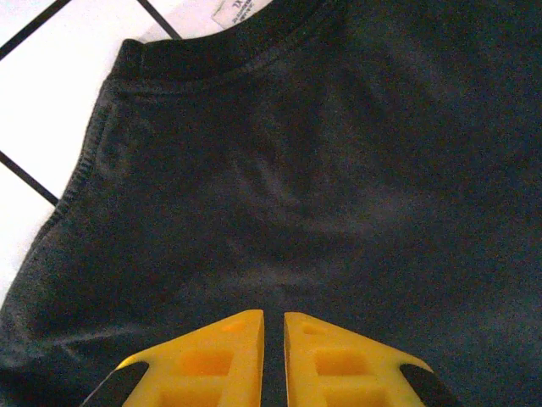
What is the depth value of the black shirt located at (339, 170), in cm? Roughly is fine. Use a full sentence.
The distance between the lens and the black shirt located at (339, 170) is 19 centimetres.
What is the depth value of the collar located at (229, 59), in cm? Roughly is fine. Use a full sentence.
The distance between the lens and the collar located at (229, 59) is 17 centimetres.
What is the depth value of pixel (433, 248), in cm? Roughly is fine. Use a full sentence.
The distance between the lens and pixel (433, 248) is 22 centimetres.
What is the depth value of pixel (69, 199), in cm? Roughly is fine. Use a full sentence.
The distance between the lens and pixel (69, 199) is 16 centimetres.
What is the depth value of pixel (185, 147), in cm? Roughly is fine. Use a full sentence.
The distance between the lens and pixel (185, 147) is 17 centimetres.
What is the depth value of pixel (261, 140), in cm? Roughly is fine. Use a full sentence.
The distance between the lens and pixel (261, 140) is 18 centimetres.
